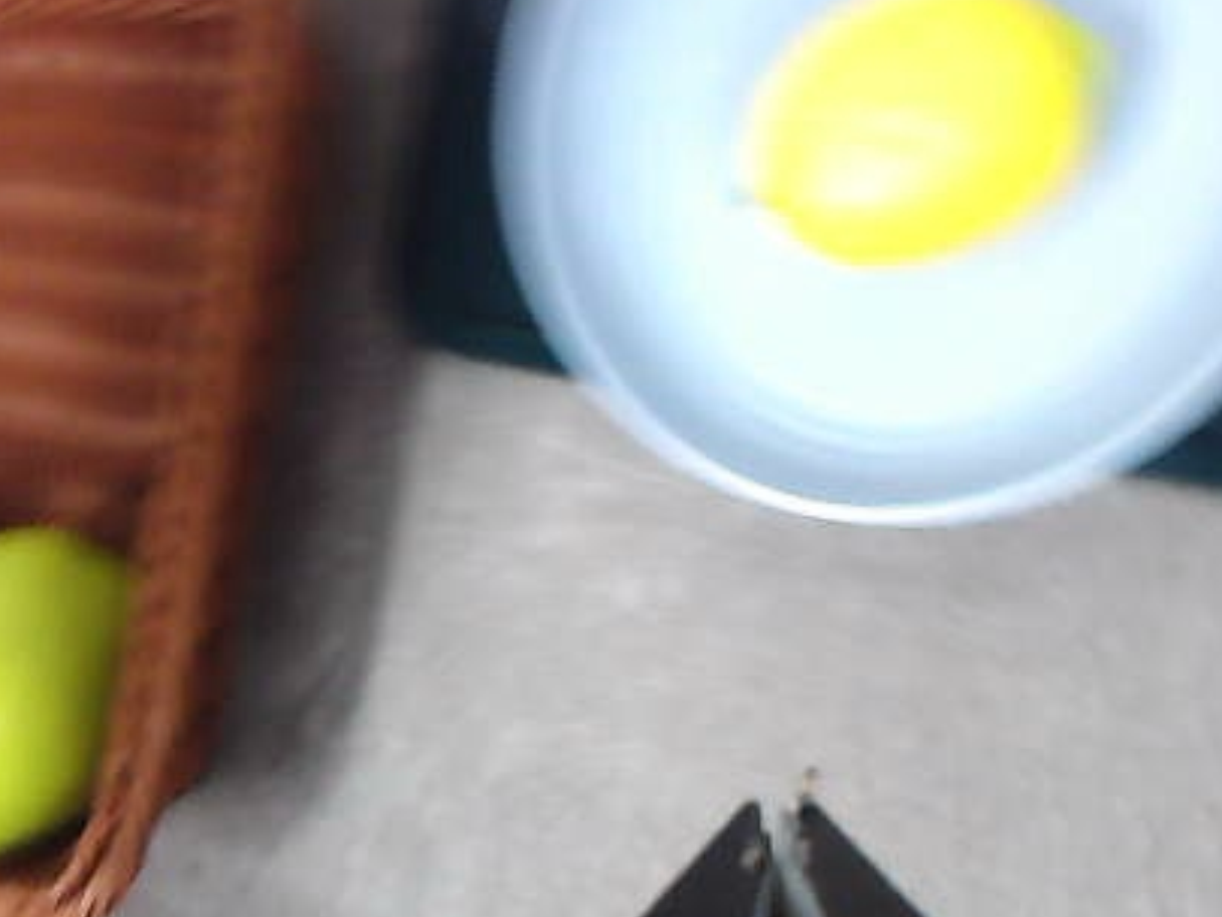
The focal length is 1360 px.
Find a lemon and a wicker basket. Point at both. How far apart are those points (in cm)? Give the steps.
Lemon: at (930, 110), depth ≈ 28.1 cm
Wicker basket: at (52, 88), depth ≈ 41.4 cm
Difference in the image plane ≈ 25.6 cm
Depth difference = 41.4 − 28.1 = 13.3 cm
Total distance = √(difference in the image plane² + depth difference²) = √(25.6² + 13.3²) = 28.8 cm
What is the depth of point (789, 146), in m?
0.30
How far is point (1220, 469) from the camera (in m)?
0.31
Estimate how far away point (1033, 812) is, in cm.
32.5
